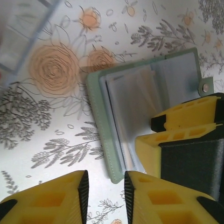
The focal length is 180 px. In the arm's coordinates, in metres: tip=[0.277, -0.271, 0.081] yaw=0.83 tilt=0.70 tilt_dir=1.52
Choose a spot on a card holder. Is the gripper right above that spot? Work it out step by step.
Card holder: at (106, 135)
Going straight down, the gripper lands at: (63, 152)
Error right in the image ≈ 0.037 m
Error up in the image ≈ 0.012 m
Image right, in the arm's axes = (cos(yaw), sin(yaw)) = (cos(0.83), sin(0.83)) = (0.675, 0.738)
Image up, in the arm's axes = (-sin(yaw), cos(yaw)) = (-0.738, 0.675)
Move = error right · image right + error up · image up = 0.037 · (0.675, 0.738) + 0.012 · (-0.738, 0.675) = (0.016, 0.035) m
Target = tip + move = (0.277, -0.271) + (0.016, 0.035) = (0.293, -0.236) m
Distance to move = √(0.016² + 0.035²) = 0.038 m
Lined up (within 0.02 m)? 0.038 ≥ 0.02, so no
